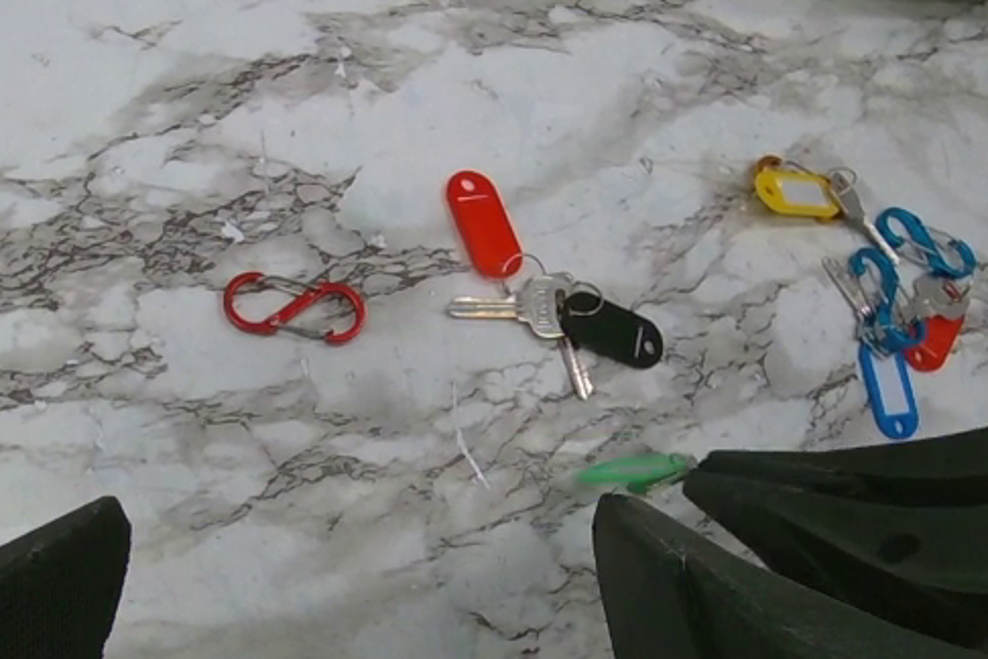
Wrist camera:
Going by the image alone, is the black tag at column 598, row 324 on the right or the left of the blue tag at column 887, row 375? left
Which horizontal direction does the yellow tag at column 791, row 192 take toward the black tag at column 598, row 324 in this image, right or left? left
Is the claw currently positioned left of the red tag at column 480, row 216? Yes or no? yes
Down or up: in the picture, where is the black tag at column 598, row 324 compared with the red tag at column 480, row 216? down
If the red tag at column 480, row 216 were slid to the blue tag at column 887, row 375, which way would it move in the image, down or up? down
